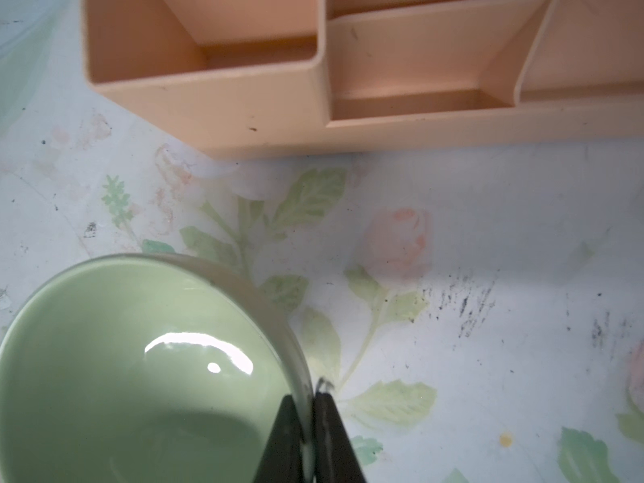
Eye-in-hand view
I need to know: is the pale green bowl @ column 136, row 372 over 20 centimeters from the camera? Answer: No
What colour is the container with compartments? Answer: The container is a peach or light orange colour.
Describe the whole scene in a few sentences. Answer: A shiny pale green bowl sits at the lower left, with the dark tips of a gripper at its edge. Along the top is a peach-coloured container divided into compartments. Both are on a worn, light surface printed with leaves and flowers.
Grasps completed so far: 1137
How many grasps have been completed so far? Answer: 1137 grasps
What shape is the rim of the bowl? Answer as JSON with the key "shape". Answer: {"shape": "round"}
